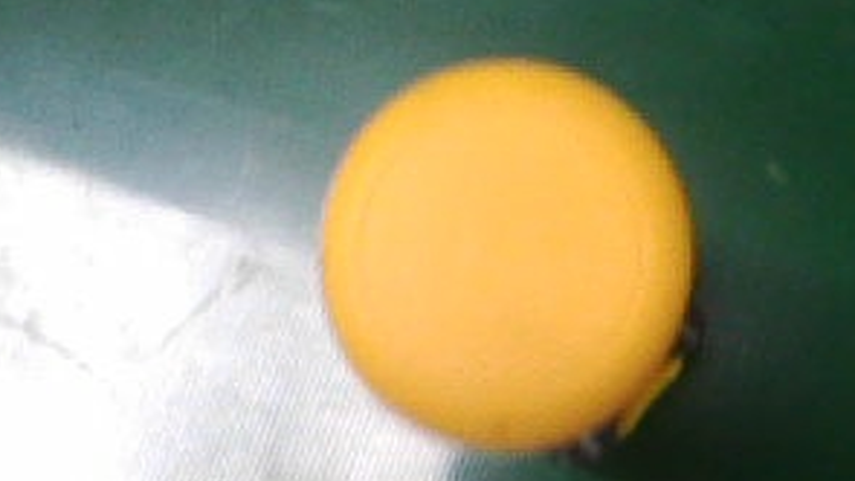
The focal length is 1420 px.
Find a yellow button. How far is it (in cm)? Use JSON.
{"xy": [505, 221], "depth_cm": 12.9}
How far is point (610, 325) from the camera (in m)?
0.126
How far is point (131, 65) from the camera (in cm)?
22.7
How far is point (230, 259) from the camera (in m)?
0.221
